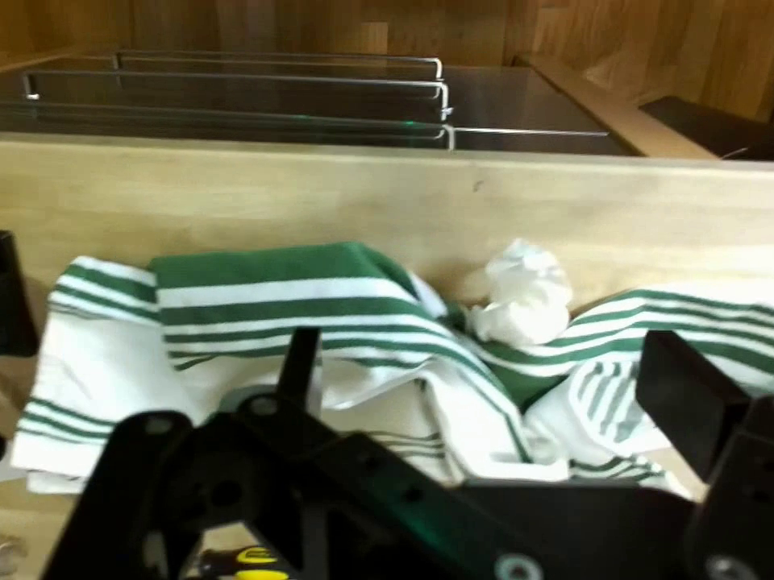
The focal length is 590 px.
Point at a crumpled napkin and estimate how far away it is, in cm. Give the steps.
Location: (525, 296)
Edge pixels: (506, 344), (545, 249)
Size in the image = sqrt((545 - 506)**2 + (344 - 249)**2) = 103 px
Real size ~ 6.7 cm
Distance from the camera = focal length * real size / size in the image = 590 * 6.7 / 103 = 38.4 cm
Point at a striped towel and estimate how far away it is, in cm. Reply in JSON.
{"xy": [297, 311], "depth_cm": 36.6}
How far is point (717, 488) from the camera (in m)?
0.086
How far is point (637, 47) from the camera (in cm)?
117.1
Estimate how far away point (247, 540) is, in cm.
54.4
